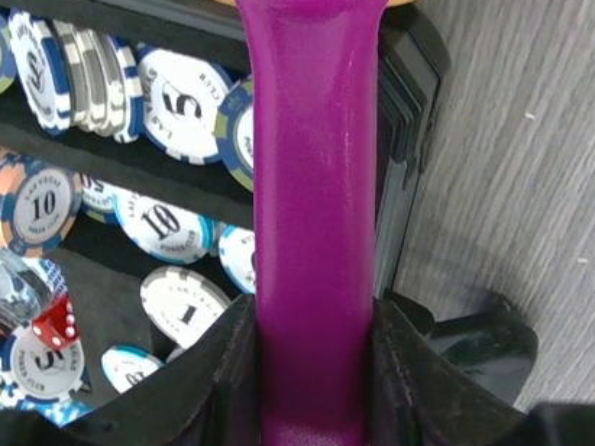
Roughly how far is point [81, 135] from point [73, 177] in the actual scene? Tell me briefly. My estimate is 3.6 centimetres.
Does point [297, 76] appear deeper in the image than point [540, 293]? no
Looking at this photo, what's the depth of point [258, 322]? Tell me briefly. The depth is 11.8 centimetres.
